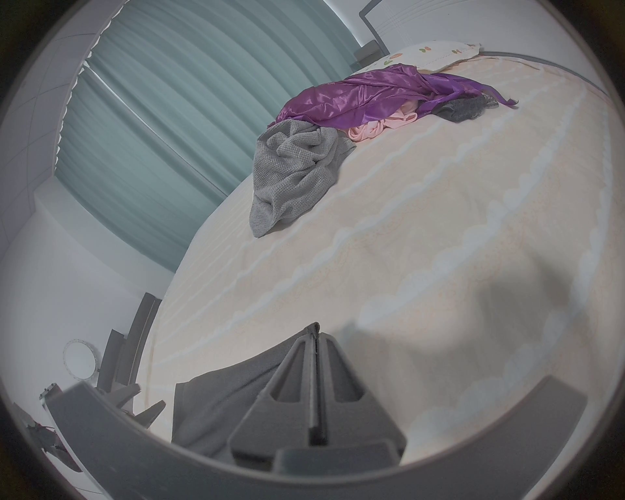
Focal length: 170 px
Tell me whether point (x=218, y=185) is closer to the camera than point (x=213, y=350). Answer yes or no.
no
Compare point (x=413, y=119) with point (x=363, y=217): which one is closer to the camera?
point (x=363, y=217)
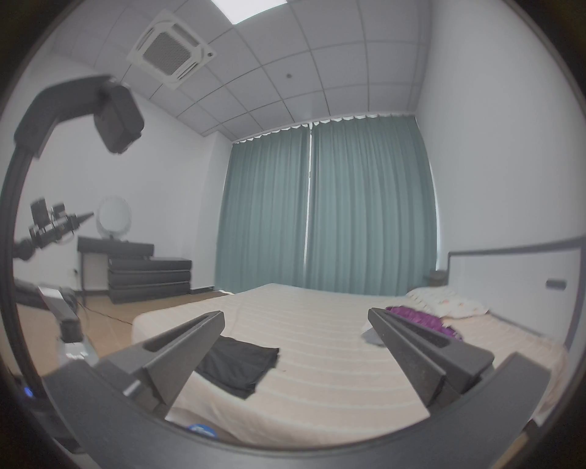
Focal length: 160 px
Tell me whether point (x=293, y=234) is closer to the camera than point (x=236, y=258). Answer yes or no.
yes
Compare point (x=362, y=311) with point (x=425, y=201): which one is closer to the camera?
point (x=362, y=311)
